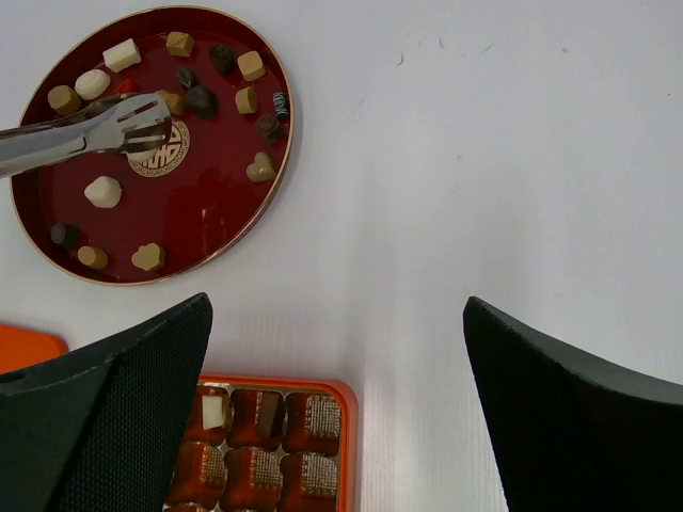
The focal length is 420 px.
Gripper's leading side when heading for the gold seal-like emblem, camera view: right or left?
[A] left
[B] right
[A] left
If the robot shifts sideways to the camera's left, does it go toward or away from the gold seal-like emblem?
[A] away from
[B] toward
[B] toward
